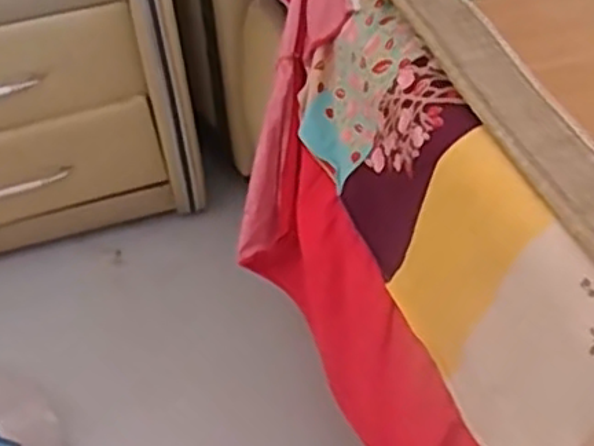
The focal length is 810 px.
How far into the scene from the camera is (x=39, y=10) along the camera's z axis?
1.040 metres

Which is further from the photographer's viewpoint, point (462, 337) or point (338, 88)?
point (338, 88)

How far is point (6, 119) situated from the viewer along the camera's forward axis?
42.93 inches

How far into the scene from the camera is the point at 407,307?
646mm

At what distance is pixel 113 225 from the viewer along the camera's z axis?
122.5 centimetres

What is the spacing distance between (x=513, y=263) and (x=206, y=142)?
0.615m

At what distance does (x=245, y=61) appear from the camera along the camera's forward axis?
0.966m

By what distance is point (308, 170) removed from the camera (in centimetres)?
77.6

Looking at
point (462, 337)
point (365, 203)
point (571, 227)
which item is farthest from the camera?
point (365, 203)

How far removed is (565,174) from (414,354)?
18.8 centimetres

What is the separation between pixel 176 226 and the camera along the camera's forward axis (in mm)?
1126

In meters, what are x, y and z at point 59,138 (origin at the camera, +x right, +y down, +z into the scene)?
(-0.331, -0.118, 1.120)

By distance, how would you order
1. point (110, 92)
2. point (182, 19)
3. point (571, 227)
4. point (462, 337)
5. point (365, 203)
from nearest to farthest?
point (571, 227)
point (462, 337)
point (365, 203)
point (182, 19)
point (110, 92)

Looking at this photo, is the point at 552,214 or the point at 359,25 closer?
the point at 552,214

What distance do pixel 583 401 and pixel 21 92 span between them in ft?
2.802

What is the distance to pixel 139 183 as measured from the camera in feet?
3.942

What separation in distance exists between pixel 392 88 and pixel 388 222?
0.360 ft

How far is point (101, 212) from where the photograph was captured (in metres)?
1.207

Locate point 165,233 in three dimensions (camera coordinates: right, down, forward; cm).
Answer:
(-18.3, 1.4, 112.6)

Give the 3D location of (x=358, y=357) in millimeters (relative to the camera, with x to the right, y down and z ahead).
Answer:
(55, 121, 734)

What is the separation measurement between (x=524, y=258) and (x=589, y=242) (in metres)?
0.045

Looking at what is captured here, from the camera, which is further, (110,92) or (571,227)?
(110,92)

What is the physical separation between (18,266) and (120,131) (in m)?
0.248
